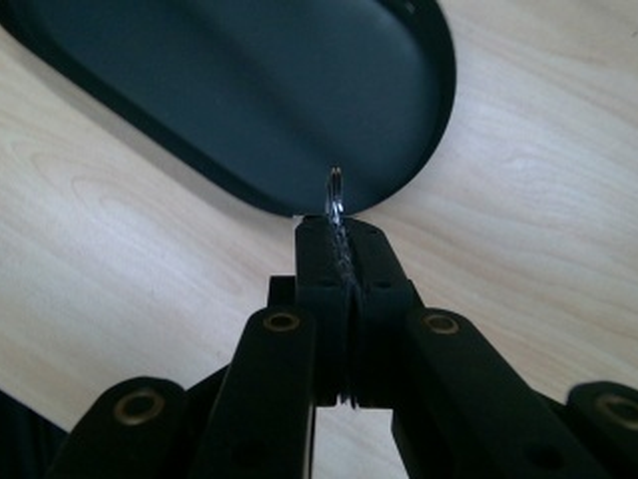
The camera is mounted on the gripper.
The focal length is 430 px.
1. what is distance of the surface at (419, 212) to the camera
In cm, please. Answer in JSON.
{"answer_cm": 26}
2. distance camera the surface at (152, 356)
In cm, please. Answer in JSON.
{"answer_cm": 26}
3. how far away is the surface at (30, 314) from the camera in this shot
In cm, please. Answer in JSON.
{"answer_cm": 26}
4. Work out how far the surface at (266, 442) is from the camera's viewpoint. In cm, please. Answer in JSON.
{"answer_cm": 5}
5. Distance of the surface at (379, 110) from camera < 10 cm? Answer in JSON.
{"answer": false}
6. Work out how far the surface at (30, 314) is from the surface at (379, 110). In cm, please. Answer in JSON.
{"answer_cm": 25}
